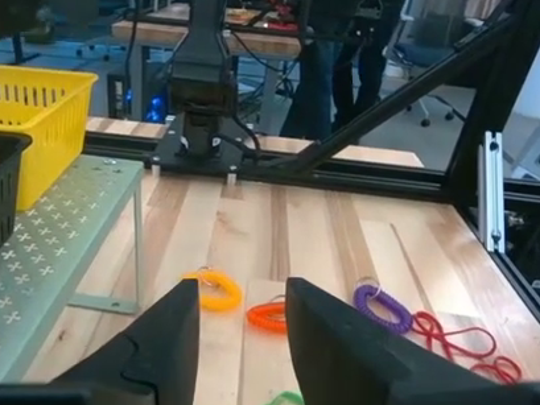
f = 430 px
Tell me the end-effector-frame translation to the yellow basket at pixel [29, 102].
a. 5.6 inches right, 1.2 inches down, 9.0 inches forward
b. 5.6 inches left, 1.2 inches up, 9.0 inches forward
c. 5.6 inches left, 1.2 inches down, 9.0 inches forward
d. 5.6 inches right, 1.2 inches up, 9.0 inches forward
b. 5.6 inches left, 1.2 inches up, 9.0 inches forward
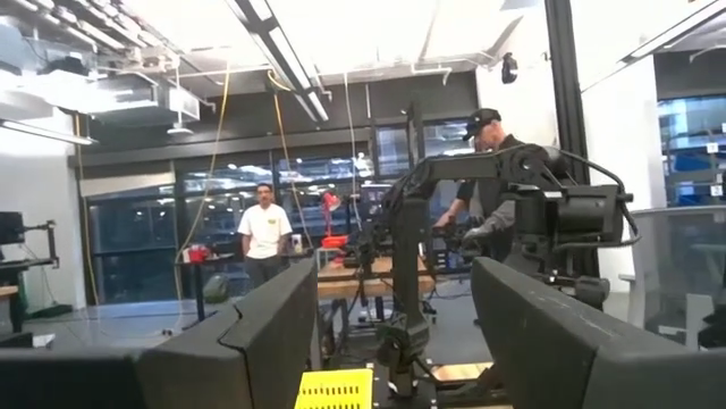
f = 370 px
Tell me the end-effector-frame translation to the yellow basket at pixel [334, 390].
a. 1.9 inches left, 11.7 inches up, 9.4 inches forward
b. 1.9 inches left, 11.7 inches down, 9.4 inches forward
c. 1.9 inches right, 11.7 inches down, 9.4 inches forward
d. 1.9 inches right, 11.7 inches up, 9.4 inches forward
b. 1.9 inches left, 11.7 inches down, 9.4 inches forward
